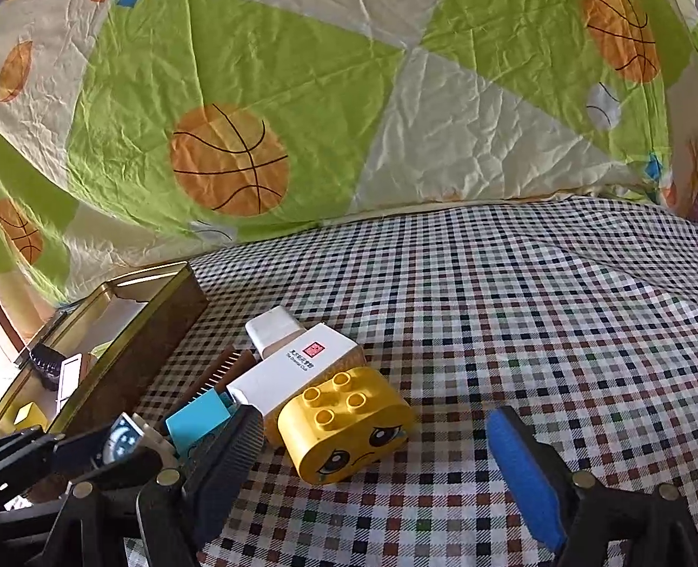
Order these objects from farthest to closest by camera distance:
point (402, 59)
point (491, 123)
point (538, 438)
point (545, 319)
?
point (491, 123) > point (402, 59) > point (545, 319) > point (538, 438)

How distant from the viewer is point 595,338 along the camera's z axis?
17.6cm

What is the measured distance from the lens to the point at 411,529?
11.3 cm

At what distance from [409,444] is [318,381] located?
0.060 meters

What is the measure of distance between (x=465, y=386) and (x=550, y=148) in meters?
0.331

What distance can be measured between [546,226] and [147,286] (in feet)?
1.573

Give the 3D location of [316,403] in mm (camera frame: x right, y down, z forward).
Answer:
(-15, 53, 142)

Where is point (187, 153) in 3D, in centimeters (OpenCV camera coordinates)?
(-20.6, -16.9, 36.4)

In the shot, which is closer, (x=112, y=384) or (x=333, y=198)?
(x=112, y=384)

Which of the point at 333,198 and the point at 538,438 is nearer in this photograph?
the point at 538,438

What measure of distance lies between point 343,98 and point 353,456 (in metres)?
0.346

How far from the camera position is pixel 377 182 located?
38.3cm

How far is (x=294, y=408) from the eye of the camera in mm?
144

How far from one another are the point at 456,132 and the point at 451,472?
346 mm

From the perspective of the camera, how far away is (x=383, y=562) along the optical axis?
102mm

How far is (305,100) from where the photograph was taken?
0.333 metres

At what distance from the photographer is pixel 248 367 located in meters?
0.227

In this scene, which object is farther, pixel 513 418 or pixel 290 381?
pixel 290 381

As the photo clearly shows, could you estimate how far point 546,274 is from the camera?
25.0 centimetres

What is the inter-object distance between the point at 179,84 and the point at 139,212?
199 millimetres

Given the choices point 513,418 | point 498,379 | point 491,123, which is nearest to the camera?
point 513,418

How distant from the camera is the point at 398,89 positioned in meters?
0.322

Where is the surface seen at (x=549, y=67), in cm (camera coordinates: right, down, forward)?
(22.8, -26.9, 28.0)
